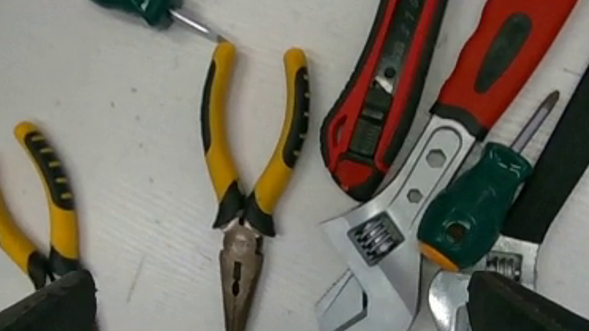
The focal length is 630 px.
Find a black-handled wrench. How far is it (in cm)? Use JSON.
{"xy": [588, 125], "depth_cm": 28.1}
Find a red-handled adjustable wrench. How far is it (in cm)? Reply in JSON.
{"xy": [485, 62], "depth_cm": 28.6}
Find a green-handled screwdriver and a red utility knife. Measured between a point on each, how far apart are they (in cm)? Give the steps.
Green-handled screwdriver: pixel (477, 205), depth ~ 27.1 cm
Red utility knife: pixel (398, 38), depth ~ 29.6 cm
Offset across the image ~ 8.4 cm
Depth offset = 29.6 - 27.1 = 2.5 cm
Straight-line distance = sqrt(offset across the image**2 + depth offset**2) = sqrt(8.4**2 + 2.5**2) = 8.8 cm
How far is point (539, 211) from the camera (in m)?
0.286
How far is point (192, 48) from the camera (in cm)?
34.0
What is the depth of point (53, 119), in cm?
36.3
